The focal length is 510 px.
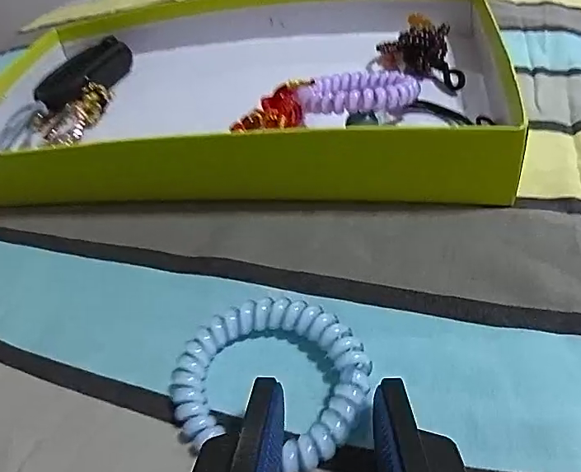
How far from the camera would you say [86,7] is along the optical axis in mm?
438

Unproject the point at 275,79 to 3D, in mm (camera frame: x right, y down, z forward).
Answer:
(-8, -80, 252)

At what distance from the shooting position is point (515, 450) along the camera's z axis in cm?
11.1

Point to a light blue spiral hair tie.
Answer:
(279, 366)

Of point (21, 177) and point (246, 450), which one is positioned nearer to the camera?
point (246, 450)

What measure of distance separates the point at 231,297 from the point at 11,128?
208 mm

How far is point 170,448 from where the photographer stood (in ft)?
0.419

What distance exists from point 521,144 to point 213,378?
0.390 feet

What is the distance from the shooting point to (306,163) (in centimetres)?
17.0

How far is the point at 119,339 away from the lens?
0.156 m

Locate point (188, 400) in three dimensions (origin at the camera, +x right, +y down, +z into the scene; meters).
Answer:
(-0.028, 0.044, 0.132)

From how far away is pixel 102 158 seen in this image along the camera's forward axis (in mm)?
183

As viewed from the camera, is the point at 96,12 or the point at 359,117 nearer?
the point at 359,117

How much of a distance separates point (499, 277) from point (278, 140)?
0.272 feet

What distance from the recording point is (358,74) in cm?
22.4

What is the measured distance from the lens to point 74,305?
0.170 meters

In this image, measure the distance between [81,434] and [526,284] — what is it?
14.2cm

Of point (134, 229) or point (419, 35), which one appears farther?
point (419, 35)
